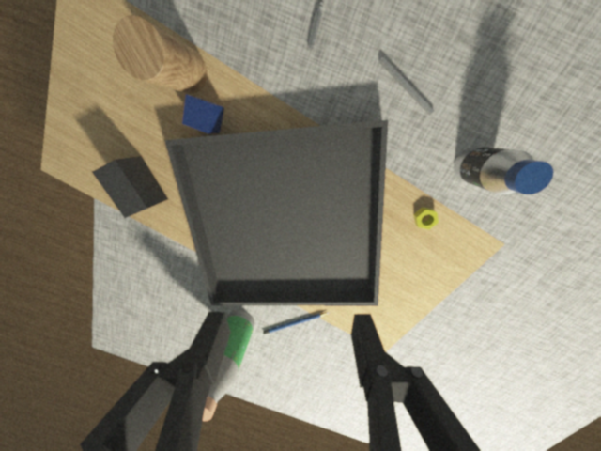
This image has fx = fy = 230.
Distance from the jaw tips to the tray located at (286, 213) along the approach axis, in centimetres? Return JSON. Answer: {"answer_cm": 20.8}
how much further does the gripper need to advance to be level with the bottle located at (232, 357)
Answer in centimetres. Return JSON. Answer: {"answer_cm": 9.7}
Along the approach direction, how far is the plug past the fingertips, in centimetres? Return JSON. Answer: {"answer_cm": 23.8}
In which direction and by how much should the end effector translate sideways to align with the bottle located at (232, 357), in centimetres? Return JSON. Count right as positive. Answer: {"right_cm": -9.6}
